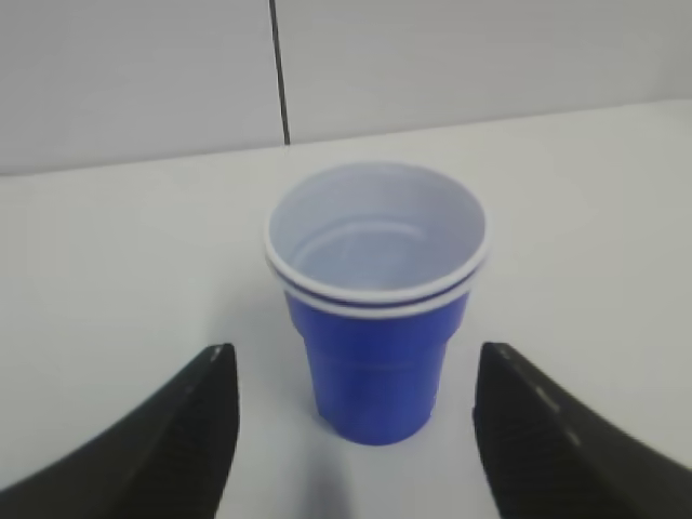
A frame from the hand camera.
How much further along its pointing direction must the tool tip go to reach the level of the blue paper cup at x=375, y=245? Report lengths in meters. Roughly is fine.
0.09
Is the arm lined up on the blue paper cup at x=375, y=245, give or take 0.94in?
Yes
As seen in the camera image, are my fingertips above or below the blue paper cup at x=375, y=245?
Below
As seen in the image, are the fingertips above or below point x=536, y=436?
Above
